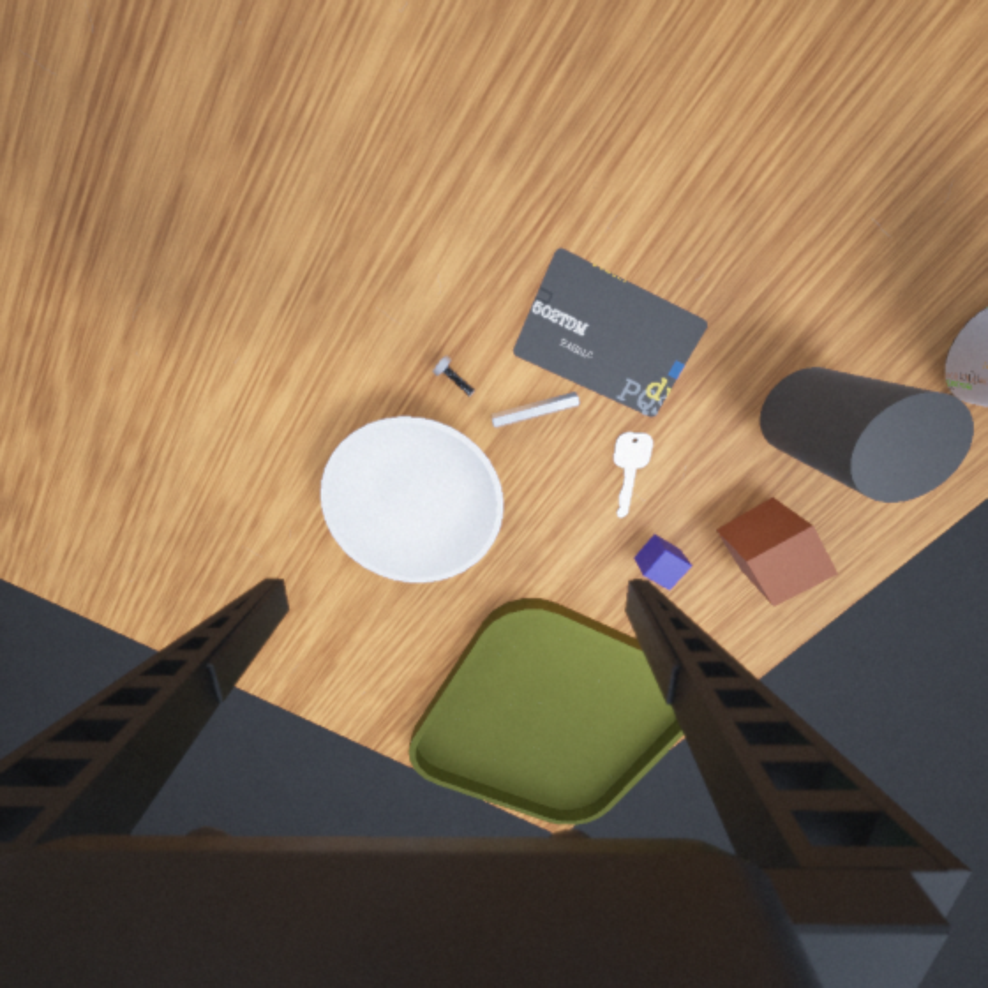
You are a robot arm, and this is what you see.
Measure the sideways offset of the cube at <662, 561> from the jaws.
11cm right
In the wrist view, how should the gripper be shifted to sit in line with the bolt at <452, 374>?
1cm left, 4cm up
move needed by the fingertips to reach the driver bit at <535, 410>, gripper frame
3cm right, 2cm up, 14cm forward
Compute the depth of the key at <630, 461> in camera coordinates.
25cm
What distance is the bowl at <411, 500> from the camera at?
26cm
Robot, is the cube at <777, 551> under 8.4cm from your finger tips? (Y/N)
N
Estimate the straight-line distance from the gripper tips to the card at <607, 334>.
17cm
